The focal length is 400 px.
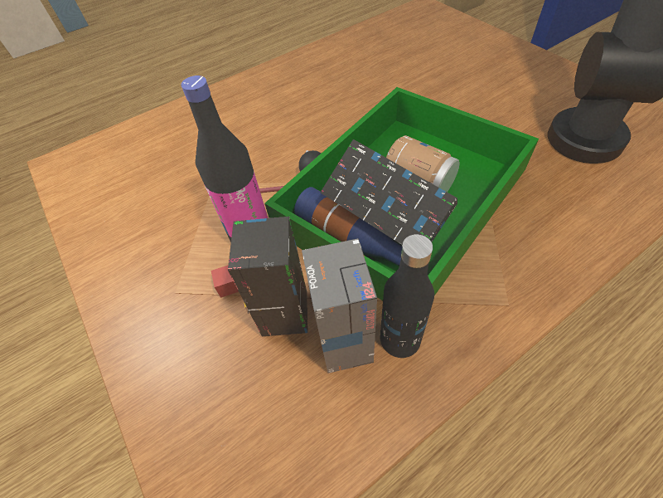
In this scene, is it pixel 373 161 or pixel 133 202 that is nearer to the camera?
pixel 373 161

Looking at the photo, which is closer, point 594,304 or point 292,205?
point 292,205

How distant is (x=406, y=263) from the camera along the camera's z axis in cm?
40.6

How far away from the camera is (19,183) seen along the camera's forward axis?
1.776m

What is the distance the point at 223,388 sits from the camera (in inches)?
22.03

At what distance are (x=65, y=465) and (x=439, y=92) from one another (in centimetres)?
138.3

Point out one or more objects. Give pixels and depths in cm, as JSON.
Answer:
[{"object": "bottle", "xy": [345, 225], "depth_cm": 64.1}, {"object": "jar", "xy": [424, 161], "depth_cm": 68.3}, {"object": "box", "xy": [388, 195], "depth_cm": 59.0}]

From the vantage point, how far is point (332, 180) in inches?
24.39

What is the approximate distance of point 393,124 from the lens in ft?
2.858

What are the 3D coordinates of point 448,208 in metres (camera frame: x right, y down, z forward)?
(0.166, -0.057, 0.560)

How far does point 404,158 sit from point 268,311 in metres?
0.363

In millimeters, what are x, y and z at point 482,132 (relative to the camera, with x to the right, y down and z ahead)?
(290, -223, 758)

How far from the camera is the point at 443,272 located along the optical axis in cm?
58.3

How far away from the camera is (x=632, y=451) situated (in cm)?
101.3

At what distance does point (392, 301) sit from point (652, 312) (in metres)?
1.209

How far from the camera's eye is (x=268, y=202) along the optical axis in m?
0.660

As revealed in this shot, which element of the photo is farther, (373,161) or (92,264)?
(92,264)

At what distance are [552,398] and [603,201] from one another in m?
0.646
